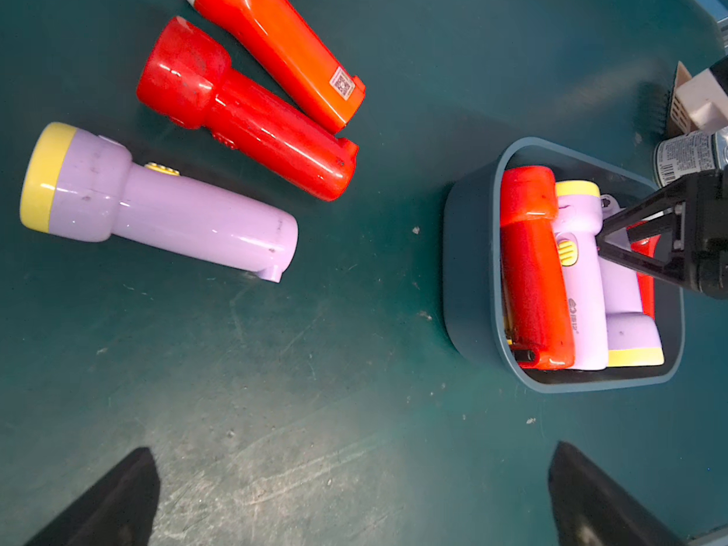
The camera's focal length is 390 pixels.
(1) distance from fingertips to the red flashlight near (190, 88)? Reply in plain English.
Solution: Around 165 mm, I'd say.
